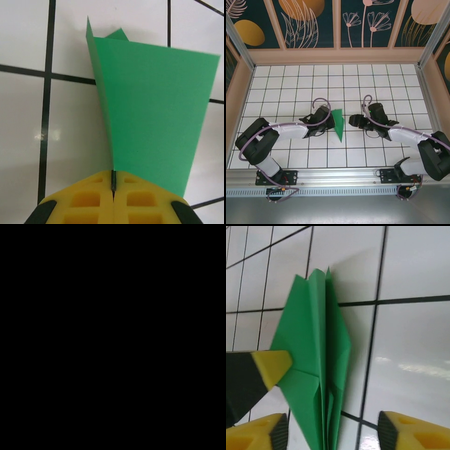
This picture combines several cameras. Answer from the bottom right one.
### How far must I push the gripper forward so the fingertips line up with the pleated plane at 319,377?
0.08 metres

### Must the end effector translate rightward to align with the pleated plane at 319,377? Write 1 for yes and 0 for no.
0

